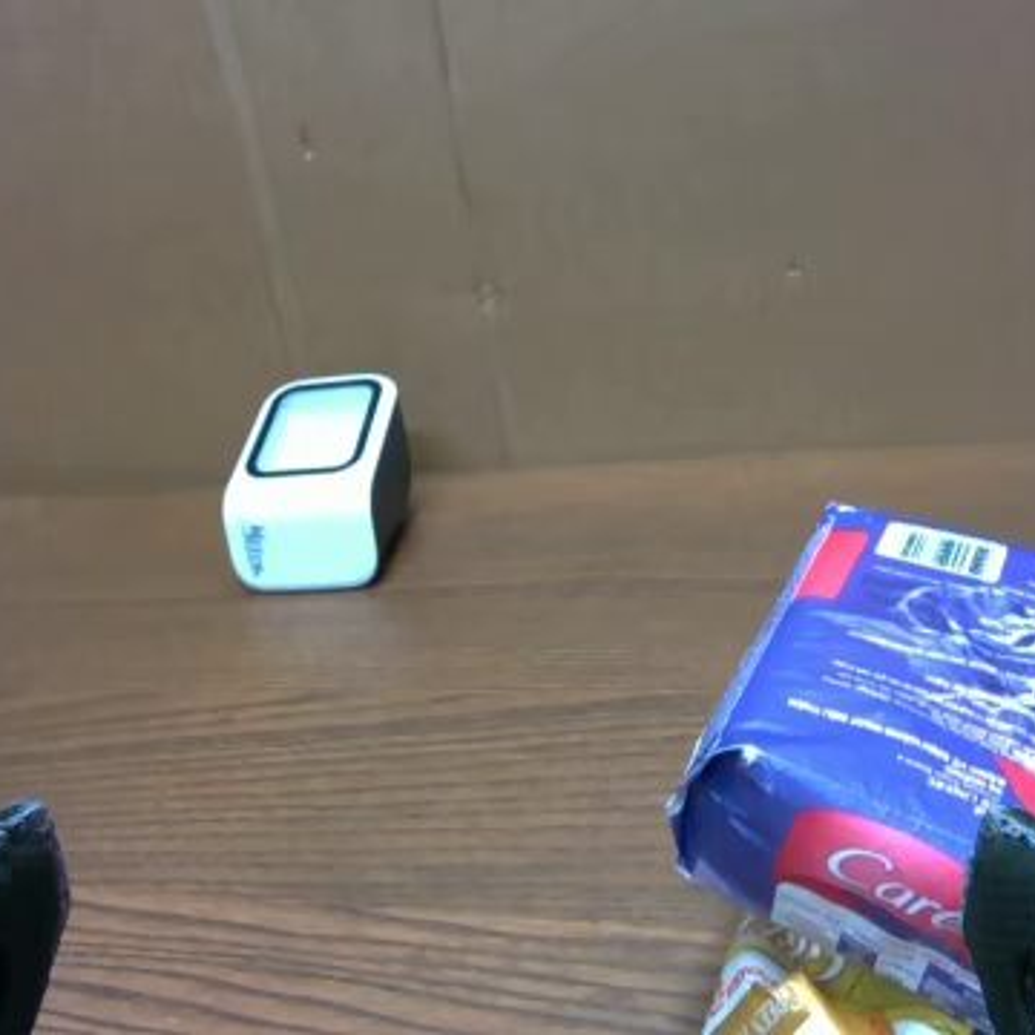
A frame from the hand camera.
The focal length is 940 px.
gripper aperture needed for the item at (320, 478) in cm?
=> 10.9cm.
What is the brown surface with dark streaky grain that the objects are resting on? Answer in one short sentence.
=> It is a wood-grain tabletop.
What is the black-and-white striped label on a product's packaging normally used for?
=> Scanning to identify the product
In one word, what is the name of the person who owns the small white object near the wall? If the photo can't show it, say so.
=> Unknown
